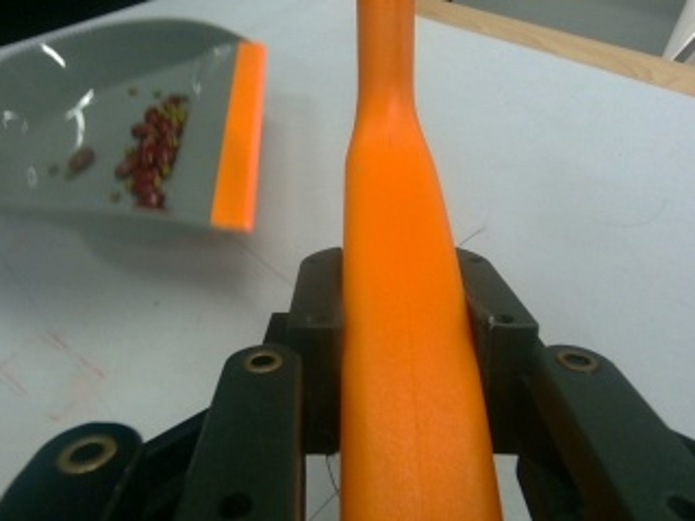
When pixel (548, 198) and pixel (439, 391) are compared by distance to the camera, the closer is pixel (439, 391).
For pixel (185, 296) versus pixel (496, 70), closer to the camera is pixel (185, 296).
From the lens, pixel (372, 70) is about 13.3 centimetres away.
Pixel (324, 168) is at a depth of 28.4 centimetres.
